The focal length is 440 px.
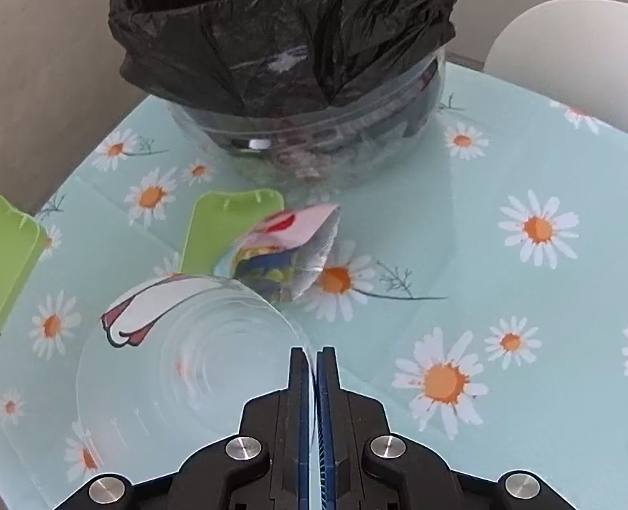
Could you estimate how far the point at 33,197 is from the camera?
0.603 metres

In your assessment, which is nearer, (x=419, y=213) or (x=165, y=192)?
(x=419, y=213)

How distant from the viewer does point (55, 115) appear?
0.574m

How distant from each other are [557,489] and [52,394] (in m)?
0.386

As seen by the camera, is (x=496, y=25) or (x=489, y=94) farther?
(x=496, y=25)

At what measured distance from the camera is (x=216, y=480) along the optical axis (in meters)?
0.067

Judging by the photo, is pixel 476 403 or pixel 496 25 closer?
pixel 476 403

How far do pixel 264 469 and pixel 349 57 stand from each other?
0.643ft

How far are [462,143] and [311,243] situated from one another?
17.3 cm

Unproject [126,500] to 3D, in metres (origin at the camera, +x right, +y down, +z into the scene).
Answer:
(-0.031, 0.042, 0.061)

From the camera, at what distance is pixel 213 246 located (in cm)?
31.2

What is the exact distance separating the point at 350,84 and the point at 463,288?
156 millimetres

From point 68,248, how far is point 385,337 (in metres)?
0.314

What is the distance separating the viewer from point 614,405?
0.222 metres

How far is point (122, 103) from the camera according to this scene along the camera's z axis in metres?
0.668

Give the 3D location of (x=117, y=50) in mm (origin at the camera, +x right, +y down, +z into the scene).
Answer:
(-318, -334, 607)

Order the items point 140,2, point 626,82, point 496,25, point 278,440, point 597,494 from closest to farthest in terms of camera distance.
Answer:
point 278,440 → point 597,494 → point 140,2 → point 626,82 → point 496,25

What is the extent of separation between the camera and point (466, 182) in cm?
32.8

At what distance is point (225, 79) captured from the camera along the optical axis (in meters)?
0.228

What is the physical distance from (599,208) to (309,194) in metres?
0.238

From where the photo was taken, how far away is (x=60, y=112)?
578mm

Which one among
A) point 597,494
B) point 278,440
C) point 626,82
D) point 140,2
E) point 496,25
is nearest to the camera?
point 278,440

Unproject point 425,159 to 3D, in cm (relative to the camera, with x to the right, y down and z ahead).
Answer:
(9.2, -7.8, 34.7)
